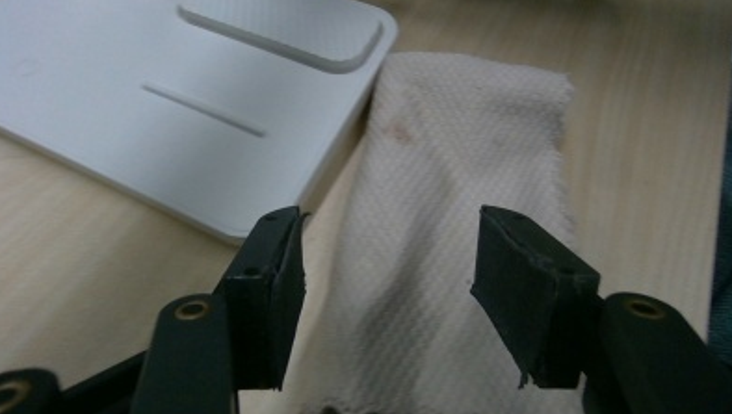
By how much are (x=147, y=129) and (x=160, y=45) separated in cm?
4.5

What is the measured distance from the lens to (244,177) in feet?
0.461

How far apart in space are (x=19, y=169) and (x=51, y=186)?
1.6 cm

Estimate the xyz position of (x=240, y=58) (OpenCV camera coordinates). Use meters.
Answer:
(-0.052, -0.061, 0.165)

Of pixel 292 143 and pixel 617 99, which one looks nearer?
pixel 292 143

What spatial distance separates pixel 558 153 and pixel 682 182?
0.051 metres

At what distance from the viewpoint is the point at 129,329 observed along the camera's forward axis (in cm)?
12.7

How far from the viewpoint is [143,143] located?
0.474ft

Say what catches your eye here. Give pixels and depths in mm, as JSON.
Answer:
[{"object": "folded cloth", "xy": [448, 236], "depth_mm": 148}]

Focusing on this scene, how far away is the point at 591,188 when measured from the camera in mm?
163

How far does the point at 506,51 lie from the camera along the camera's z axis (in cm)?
20.1

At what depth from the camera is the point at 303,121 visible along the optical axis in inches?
6.03

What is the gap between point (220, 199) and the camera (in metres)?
0.136

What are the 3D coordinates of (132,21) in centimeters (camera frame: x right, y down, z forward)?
(-10.3, -8.2, 17.5)

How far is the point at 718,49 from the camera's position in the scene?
20.9cm

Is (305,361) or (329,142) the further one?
(329,142)

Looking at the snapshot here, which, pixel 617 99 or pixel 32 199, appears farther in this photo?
pixel 617 99

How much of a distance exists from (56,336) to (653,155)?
23.5 cm
